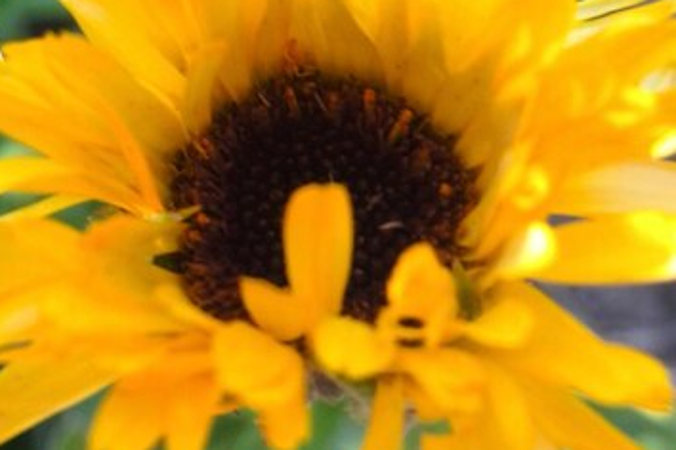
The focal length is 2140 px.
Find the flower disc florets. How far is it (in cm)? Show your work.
Position in the image: (298, 157)
Endpoints: (176, 206), (459, 161)
Size in the image = sqrt((459 - 176)^2 + (206 - 161)^2) = 287 px
Actual size ≈ 2.1 cm
Distance = focal length * actual size / size in the image = 2140 * 2.1 / 287 = 15.7 cm
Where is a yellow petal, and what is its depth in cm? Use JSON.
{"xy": [0, 410], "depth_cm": 14.2}
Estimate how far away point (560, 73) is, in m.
0.140
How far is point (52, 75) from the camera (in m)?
0.144
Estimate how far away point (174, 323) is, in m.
0.139
